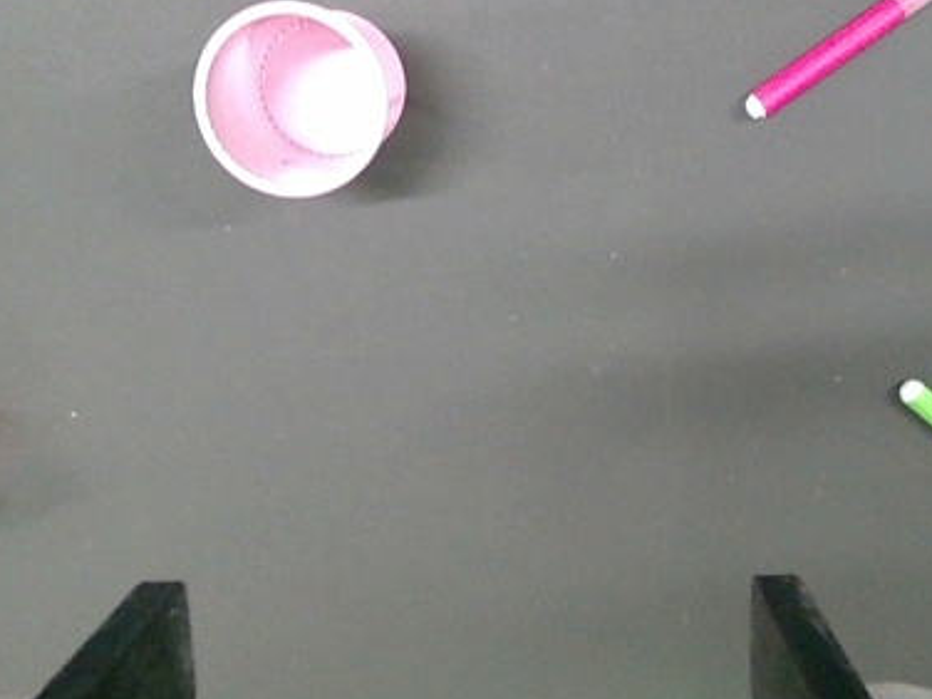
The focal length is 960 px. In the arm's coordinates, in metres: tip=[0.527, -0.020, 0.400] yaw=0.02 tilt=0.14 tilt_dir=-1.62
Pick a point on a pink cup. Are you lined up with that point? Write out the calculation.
Pink cup: pixel (298, 97)
Going straight down, the gripper lands at: (523, 223)
Offset right in the image ≈ -0.124 m
Offset up in the image ≈ 0.075 m
Image right, in the arm's axes = (cos(yaw), sin(yaw)) = (cos(0.02), sin(0.02)) = (1.000, 0.020)
Image up, in the arm's axes = (-sin(yaw), cos(yaw)) = (-0.020, 1.000)
Move = offset right * image right + offset up * image up = -0.124 * (1.000, 0.020) + 0.075 * (-0.020, 1.000) = (-0.126, 0.073) m
Goal = tip + move = (0.527, -0.020) + (-0.126, 0.073) = (0.401, 0.053) m
Length of the move = sqrt((-0.126)^2 + 0.073^2) = 0.146 m
Lined up (within 0.02 m)? 0.146 >= 0.02, so no
